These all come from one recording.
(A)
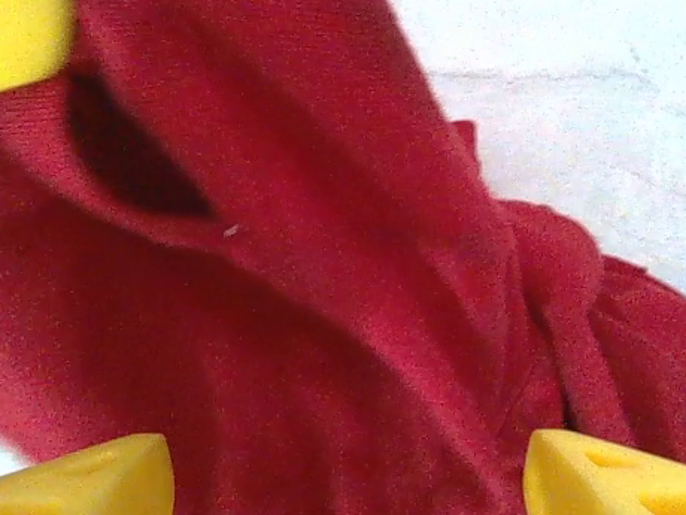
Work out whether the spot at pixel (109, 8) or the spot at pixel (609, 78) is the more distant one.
The spot at pixel (609, 78)
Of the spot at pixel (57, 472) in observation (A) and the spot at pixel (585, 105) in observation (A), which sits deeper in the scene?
The spot at pixel (585, 105) in observation (A)
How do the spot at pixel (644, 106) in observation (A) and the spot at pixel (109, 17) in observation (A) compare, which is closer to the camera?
The spot at pixel (109, 17) in observation (A)
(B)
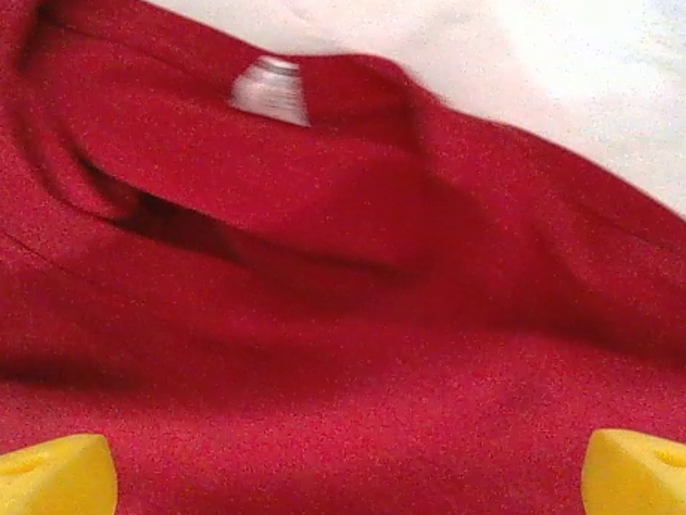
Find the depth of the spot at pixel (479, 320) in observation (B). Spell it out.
Eight inches
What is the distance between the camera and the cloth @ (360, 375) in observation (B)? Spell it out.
Eight inches
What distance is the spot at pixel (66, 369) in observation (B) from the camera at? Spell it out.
Eight inches
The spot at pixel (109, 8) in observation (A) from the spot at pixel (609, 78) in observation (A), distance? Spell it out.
Twelve inches
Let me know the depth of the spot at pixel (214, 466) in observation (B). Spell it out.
Seven inches
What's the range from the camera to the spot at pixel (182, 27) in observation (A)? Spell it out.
Three inches
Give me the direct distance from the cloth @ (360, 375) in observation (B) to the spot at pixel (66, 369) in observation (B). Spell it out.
Four inches
